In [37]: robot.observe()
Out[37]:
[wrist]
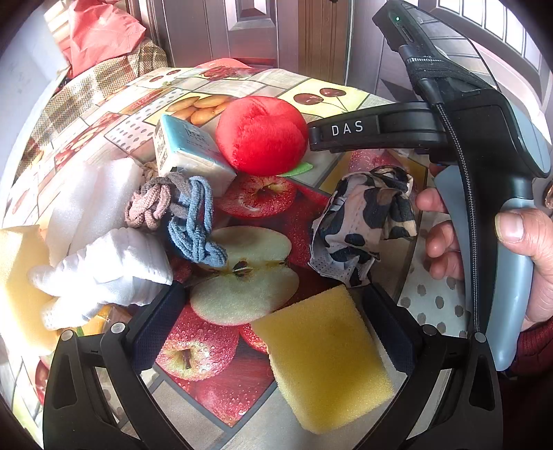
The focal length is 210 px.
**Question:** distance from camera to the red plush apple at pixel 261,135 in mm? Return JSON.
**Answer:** {"estimate_mm": 128}

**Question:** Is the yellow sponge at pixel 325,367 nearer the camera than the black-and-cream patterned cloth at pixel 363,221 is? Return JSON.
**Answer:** {"estimate": true}

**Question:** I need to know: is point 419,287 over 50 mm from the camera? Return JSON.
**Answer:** {"estimate": true}

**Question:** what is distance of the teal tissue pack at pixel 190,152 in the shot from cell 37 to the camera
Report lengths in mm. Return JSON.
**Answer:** {"estimate_mm": 113}

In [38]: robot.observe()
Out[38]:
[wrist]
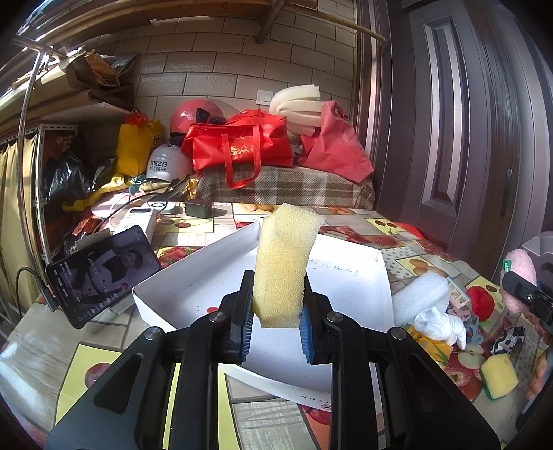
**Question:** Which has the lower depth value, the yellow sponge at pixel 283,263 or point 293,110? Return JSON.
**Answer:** {"estimate": "yellow sponge at pixel 283,263"}

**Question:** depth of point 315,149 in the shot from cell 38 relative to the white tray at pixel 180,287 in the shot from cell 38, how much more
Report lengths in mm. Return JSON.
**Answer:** {"estimate_mm": 582}

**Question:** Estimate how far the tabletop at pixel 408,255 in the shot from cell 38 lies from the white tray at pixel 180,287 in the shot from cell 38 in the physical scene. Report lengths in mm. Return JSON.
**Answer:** {"estimate_mm": 493}

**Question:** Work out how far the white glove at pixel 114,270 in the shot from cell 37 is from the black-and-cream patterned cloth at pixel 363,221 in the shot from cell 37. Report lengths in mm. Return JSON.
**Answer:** {"estimate_mm": 116}

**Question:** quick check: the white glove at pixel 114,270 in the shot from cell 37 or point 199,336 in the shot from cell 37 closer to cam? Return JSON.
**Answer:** {"estimate": "white glove at pixel 114,270 in the shot from cell 37"}

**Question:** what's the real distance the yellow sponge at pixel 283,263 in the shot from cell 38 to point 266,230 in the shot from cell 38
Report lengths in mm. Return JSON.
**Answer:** {"estimate_mm": 17}

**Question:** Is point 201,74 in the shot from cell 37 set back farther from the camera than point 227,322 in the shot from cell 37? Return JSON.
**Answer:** {"estimate": true}

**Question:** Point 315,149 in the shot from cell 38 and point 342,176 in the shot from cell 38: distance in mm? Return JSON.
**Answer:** {"estimate_mm": 156}

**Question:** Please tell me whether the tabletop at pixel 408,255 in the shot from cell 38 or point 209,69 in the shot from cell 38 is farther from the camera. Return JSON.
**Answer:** {"estimate": "point 209,69 in the shot from cell 38"}

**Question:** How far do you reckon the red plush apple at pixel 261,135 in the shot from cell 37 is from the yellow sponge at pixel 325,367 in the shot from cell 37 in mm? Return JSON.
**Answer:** {"estimate_mm": 130}

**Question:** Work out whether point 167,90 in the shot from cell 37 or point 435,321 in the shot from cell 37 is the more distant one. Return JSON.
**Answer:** {"estimate": "point 167,90 in the shot from cell 37"}

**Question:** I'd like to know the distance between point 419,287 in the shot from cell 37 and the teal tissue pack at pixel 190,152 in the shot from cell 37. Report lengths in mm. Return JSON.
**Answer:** {"estimate_mm": 164}

